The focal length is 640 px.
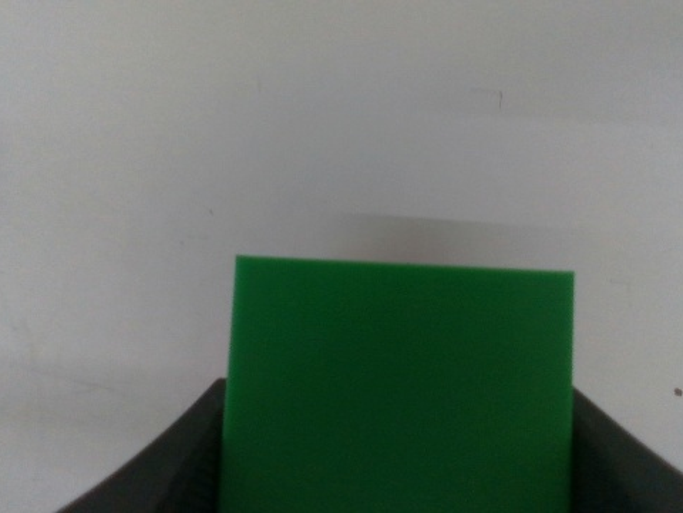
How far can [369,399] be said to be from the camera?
9.9 centimetres

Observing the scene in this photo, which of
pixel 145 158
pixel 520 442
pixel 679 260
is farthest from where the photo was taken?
pixel 145 158

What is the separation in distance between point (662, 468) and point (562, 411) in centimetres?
1.8

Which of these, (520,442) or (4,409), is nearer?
(520,442)

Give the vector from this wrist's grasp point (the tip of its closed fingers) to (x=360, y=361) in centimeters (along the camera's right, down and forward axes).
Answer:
(-0.5, -1.5, -1.9)

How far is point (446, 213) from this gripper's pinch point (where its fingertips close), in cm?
17.9

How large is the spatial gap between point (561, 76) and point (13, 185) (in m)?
0.255

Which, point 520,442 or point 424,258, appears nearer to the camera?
point 520,442

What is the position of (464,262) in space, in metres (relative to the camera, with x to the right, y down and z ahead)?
(0.054, 0.003, 0.284)

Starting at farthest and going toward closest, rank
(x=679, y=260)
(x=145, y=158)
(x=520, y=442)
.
(x=145, y=158), (x=679, y=260), (x=520, y=442)

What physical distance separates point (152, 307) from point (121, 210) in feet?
0.154

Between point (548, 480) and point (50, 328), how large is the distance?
25.3 cm

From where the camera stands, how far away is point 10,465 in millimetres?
288

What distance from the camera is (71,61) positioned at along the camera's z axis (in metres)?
0.307

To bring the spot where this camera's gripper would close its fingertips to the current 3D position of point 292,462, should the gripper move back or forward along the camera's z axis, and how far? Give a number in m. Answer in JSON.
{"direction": "back", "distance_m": 0.020}

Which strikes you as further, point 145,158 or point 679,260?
point 145,158

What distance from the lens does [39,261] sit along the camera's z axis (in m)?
0.297

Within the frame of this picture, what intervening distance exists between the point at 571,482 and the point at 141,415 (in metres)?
0.229

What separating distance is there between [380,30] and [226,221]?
0.368ft

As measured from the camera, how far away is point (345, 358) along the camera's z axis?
10.0 centimetres

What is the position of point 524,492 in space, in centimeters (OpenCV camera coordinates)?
(2.8, 3.6, 9.8)

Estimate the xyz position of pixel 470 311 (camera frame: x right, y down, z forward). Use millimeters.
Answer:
(20, 9, 101)

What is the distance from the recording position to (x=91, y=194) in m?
0.298

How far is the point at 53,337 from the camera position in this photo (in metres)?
0.293

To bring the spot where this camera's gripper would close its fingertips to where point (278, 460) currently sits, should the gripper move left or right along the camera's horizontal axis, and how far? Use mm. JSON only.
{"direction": "left", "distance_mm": 18}

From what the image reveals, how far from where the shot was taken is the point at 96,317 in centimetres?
29.2

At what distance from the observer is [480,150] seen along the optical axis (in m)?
0.288
